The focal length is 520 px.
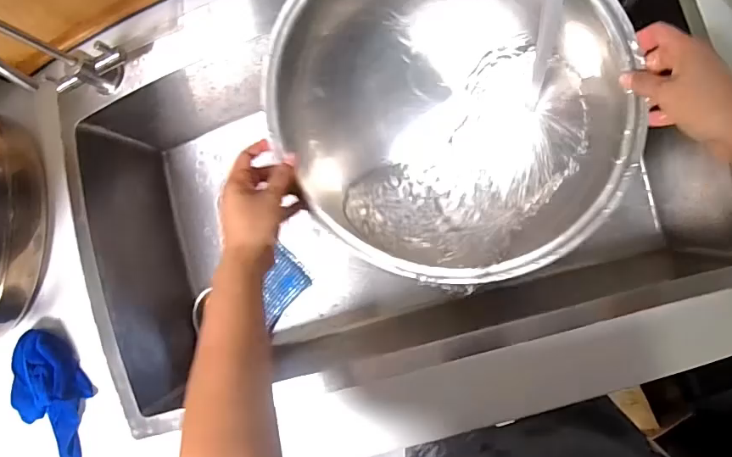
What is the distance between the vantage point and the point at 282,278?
69.7cm

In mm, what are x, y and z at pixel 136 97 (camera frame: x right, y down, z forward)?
(-330, -196, 678)

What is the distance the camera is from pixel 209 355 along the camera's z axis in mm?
368

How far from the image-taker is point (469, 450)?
439 millimetres

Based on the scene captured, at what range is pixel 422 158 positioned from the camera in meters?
0.518

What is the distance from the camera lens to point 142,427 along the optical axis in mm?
526

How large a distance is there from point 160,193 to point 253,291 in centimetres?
39.5

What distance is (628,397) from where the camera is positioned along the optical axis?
3.212ft

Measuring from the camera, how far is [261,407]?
1.192ft

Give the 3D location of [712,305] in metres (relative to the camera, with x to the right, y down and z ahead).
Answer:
(0.357, 0.068, 0.451)

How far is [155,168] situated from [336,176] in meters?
0.371

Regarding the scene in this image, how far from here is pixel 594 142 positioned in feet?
1.409

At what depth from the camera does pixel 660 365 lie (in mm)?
453

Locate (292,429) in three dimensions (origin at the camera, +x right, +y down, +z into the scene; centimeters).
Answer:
(-8.6, 21.3, 53.5)
